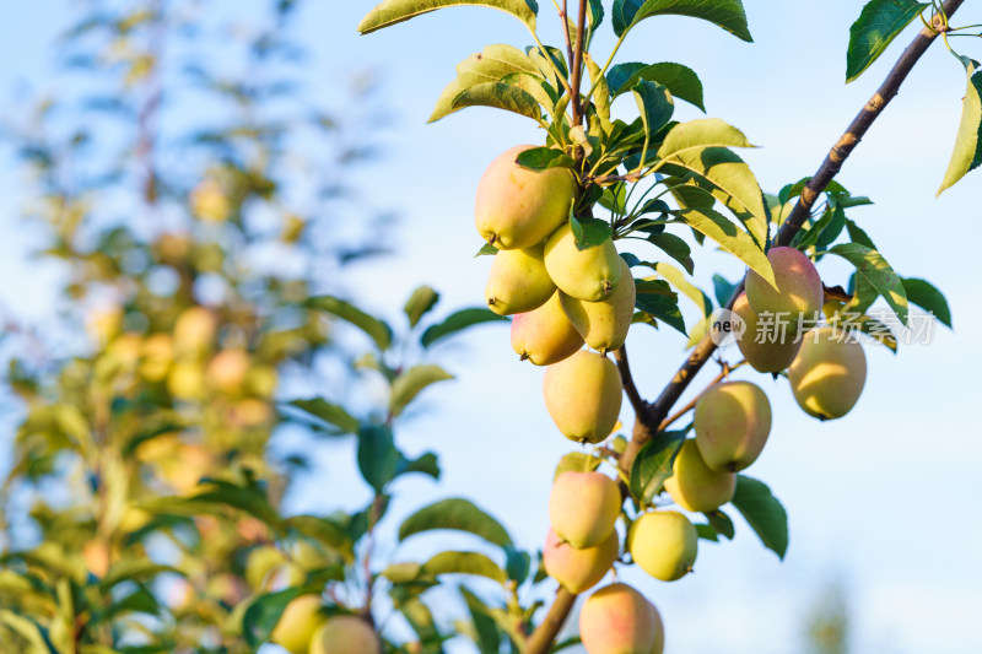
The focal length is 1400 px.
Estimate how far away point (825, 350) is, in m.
0.859
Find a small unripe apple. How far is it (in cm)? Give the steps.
Location: (522, 201)
Edges: (478, 226), (571, 174)
Size in pixels = sqrt((571 - 478)^2 + (226 - 174)^2) = 107 px
Actual size: about 5.4 cm
Distance = focal length * actual size / size in pixels = 1400 * 5.4 / 107 = 70.7 cm
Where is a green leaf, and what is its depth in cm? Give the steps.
Location: (718, 168)
Edges: (679, 124), (767, 223)
Size in pixels = sqrt((767 - 679)^2 + (223 - 124)^2) = 132 px
Actual size: about 6.8 cm
Distance = focal length * actual size / size in pixels = 1400 * 6.8 / 132 = 72.1 cm
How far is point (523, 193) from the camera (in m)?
0.705
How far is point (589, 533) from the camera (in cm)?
81.0
